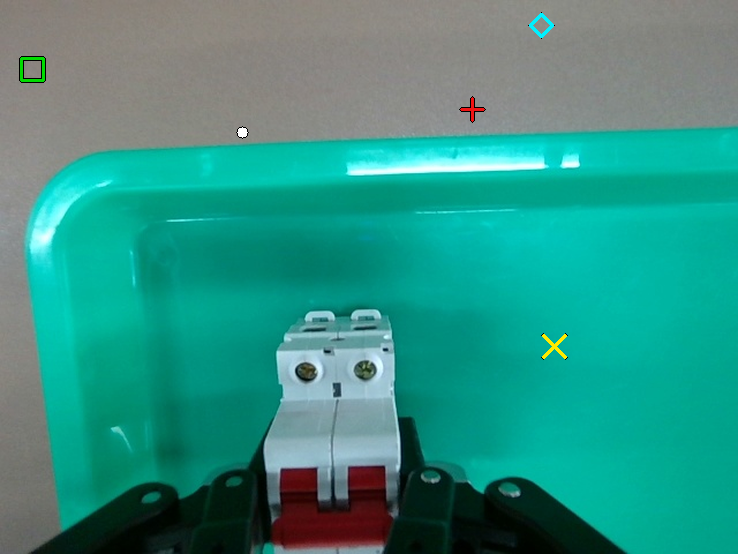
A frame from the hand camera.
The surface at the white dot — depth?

17.9 centimetres.

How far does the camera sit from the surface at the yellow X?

18.6 centimetres or so.

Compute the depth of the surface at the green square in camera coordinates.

17.7 centimetres, roughly.

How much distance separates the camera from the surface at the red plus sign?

About 17.6 centimetres.

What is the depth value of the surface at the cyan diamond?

I'd say 17.2 centimetres.

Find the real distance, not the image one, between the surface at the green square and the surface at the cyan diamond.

Best guess: 20.2 centimetres.

